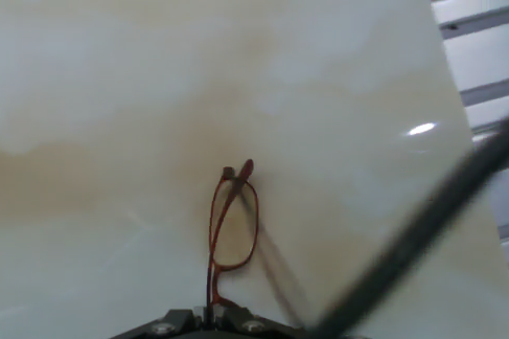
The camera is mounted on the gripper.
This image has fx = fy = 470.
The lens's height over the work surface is 281 mm.
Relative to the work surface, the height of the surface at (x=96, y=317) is 0 mm.
